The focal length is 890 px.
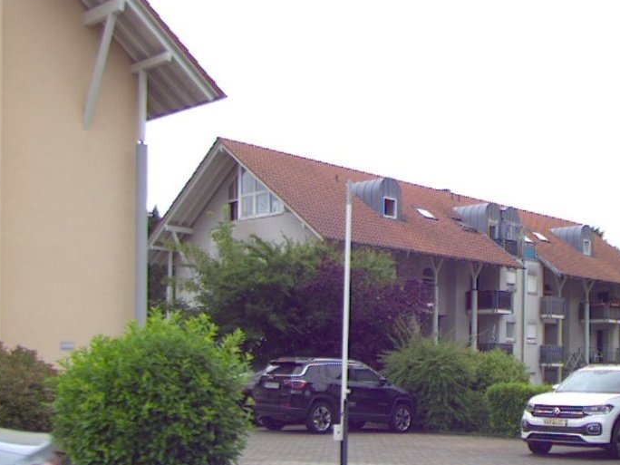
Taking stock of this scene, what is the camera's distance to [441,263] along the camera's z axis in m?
48.7

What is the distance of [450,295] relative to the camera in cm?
4823

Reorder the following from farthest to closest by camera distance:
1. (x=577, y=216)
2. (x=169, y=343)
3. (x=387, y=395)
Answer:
(x=577, y=216) → (x=387, y=395) → (x=169, y=343)

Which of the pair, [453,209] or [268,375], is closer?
[268,375]

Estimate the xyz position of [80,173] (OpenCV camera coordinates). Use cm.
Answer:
(-560, -132, 2317)

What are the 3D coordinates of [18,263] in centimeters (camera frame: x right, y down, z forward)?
(-676, 76, 2180)

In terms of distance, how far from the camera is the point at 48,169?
22.6 meters

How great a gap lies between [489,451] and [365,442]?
2.41m

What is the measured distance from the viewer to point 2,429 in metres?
4.20

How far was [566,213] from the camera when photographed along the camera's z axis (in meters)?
65.4

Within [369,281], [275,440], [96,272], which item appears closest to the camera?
[275,440]

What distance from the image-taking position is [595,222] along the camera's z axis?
70.1m

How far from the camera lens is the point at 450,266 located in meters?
48.4

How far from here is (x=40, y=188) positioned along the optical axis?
881 inches

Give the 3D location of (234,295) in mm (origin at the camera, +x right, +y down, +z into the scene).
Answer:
(-2152, 1810, 26430)

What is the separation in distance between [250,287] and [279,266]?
1.59 metres

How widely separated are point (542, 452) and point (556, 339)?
39.5 m

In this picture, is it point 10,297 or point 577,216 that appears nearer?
point 10,297

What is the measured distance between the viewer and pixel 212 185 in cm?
4689

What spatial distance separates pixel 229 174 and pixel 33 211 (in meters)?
24.1

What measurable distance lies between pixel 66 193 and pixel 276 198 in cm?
2015

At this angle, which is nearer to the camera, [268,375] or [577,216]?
[268,375]

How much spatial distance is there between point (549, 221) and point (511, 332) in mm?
12688
